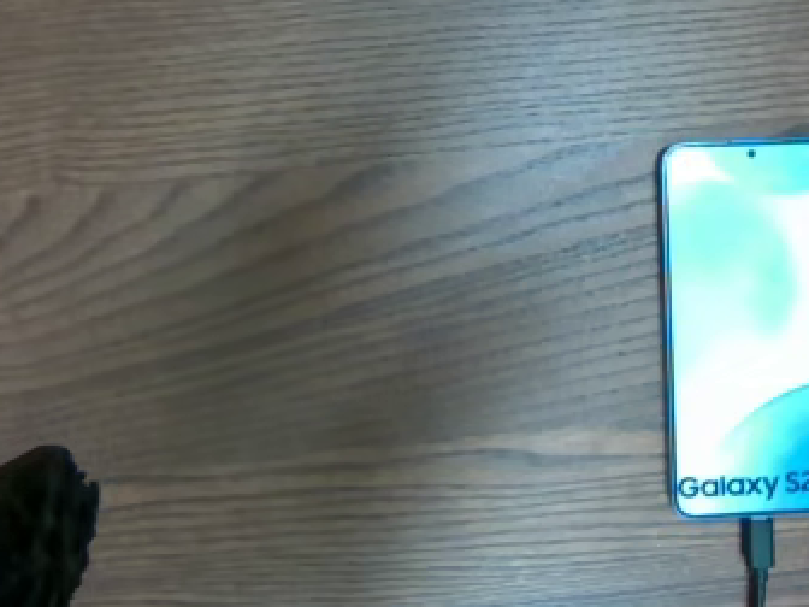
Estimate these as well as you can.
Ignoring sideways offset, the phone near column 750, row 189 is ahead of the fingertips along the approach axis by 22.6cm.
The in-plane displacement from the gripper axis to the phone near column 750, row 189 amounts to 11.8cm right and 6.1cm down.
